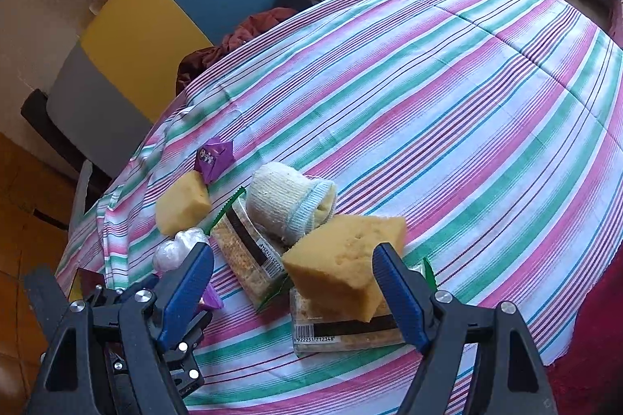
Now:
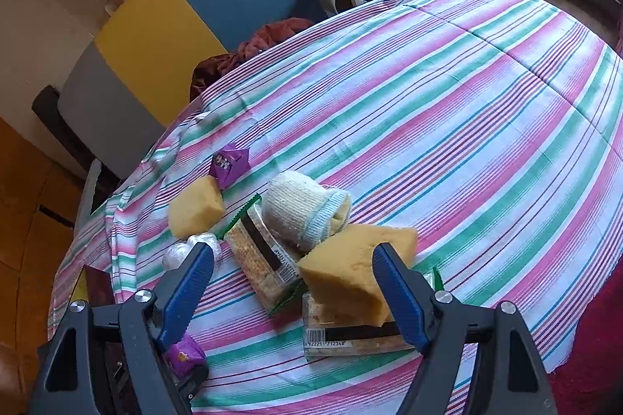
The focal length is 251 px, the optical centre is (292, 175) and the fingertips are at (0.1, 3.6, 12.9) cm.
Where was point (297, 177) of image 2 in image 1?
[280, 168]
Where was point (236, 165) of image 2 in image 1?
[220, 158]
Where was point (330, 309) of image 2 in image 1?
[317, 304]
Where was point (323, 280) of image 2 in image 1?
[309, 274]
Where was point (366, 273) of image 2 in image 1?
[351, 266]
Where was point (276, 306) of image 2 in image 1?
[264, 301]
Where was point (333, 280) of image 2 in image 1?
[318, 275]
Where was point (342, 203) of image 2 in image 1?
[326, 193]
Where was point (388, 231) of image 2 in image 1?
[376, 222]
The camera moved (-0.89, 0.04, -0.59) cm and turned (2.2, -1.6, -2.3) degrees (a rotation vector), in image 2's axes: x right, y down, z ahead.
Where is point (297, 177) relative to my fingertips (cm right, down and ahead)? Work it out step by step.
Same point in image 1: (280, 168)
Lens distortion: small
Without the rotation = (280, 168) rotated by (-2.2, 1.6, 2.3) degrees = (287, 177)
Parallax in x = 287 - 297 = -10 px
Pixels from centre = 287 - 292 = -5 px
Depth = (focal length · move right - pixels from centre · move ahead) / parallax = (251 · (-0.89) - (-5) · (-0.59)) / (-10) = (-223.39 - 2.95) / (-10) = -226.34 / (-10) = 22.6 cm
Right of the camera = (x - centre x) · depth / focal length = (297 - 292) · 22.6 / 251 = 0.5 cm
Down from the camera = (y - centre y) · depth / focal length = (177 - 175) · 22.6 / 251 = 0.2 cm
Offset = (right, down, depth) - fingertips = (0.5, 0.2, 22.6) - (0.1, 3.6, 12.9) = (0.4, -3.4, 9.7) cm
Is that point where the fingertips would close? no
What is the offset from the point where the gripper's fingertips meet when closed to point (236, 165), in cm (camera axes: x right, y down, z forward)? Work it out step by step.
Same point in image 1: (220, 158)
Lens distortion: small
Without the rotation = (220, 158) rotated by (-2.2, 1.6, 2.3) degrees = (228, 165)
Parallax in x = 228 - 236 = -8 px, too small to triangulate
Depth ≈ 28.4 cm
Right of the camera ≈ -6.5 cm
Down from the camera ≈ -1.1 cm
Offset = (right, down, depth) - fingertips = (-6.5, -1.1, 28.4) - (0.1, 3.6, 12.9) = (-6.6, -4.7, 15.5) cm
Is that point where the fingertips would close? no
